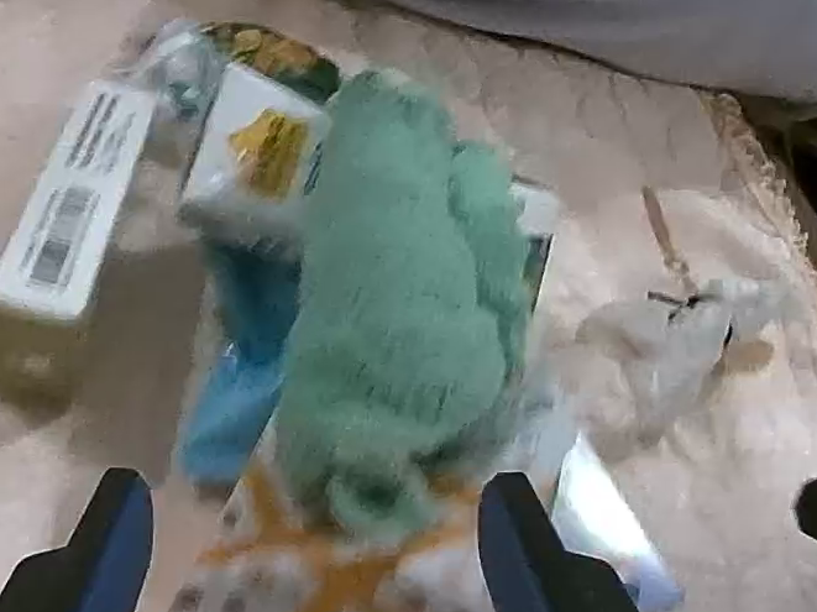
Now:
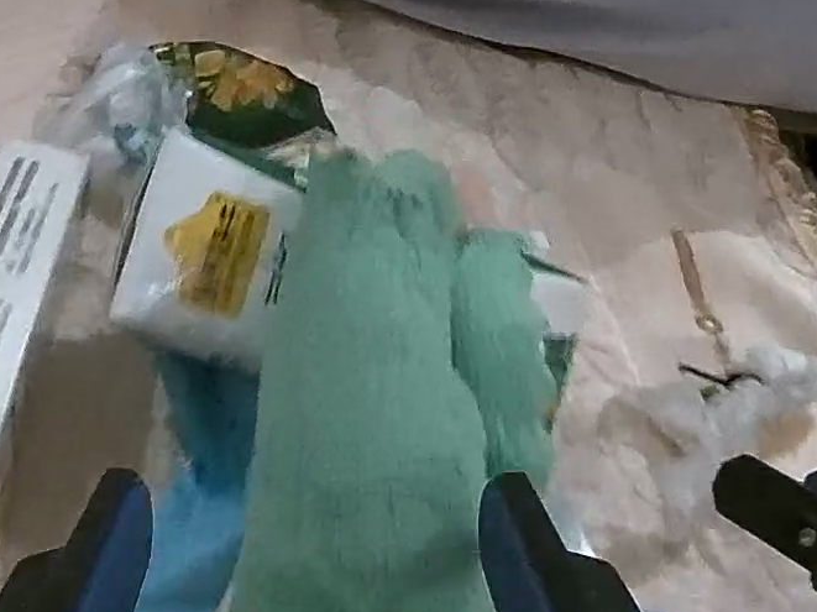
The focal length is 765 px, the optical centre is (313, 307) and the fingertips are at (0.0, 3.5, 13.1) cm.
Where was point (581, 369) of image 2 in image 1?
[561, 288]
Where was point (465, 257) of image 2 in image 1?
[458, 159]
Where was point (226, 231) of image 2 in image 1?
[275, 138]
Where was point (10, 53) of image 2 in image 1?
[74, 30]
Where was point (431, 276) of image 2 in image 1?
[434, 165]
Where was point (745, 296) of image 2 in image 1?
[710, 244]
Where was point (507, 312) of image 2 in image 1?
[493, 197]
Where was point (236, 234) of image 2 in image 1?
[283, 140]
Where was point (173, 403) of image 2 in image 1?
[221, 295]
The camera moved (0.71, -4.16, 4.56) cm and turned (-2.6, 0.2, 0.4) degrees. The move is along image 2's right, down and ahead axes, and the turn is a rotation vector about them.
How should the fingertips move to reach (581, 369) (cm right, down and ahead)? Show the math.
Match in image 1: (561, 288)
Lens distortion: small
Without the rotation = (561, 288) rotated by (2.6, -0.2, -0.4) degrees = (558, 252)
Shift in y = 252 − 369 = -117 px
Pixels from centre = 252 − 307 = -55 px
Depth = (focal length × move down − pixels from centre × move ahead) ÷ shift = (765 × (-4.16) − (-55) × 4.56) ÷ (-117) = (-3182.4 − (-250.8)) ÷ (-117) = -2931.6 ÷ (-117) = 25.1 cm
Right of the camera ≈ 9.2 cm
Down from the camera ≈ 2.1 cm
Offset = (right, down, depth) − fingertips = (9.2, 2.1, 25.1) − (0.0, 3.5, 13.1) = (9.2, -1.4, 12.0) cm
Is that point where the fingertips would close? no
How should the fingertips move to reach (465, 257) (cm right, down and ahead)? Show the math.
Match in image 1: (458, 159)
Lens distortion: small
Without the rotation = (458, 159) rotated by (2.6, -0.2, -0.4) degrees = (455, 122)
Shift in y = 122 − 257 = -135 px
Pixels from centre = 122 − 307 = -185 px
Depth = (focal length × move down − pixels from centre × move ahead) ÷ shift = (765 × (-4.16) − (-185) × 4.56) ÷ (-135) = (-3182.4 − (-843.6)) ÷ (-135) = -2338.8 ÷ (-135) = 17.3 cm
Right of the camera = (x − centre x) × depth ÷ focal length = (465 − 313) × 17.3 ÷ 765 = 3.4 cm
Down from the camera = (y − centre y) × depth ÷ focal length = (257 − 307) × 17.3 ÷ 765 = -1.1 cm
Offset = (right, down, depth) − fingertips = (3.4, -1.1, 17.3) − (0.0, 3.5, 13.1) = (3.4, -4.6, 4.2) cm
Is that point where the fingertips would close? no
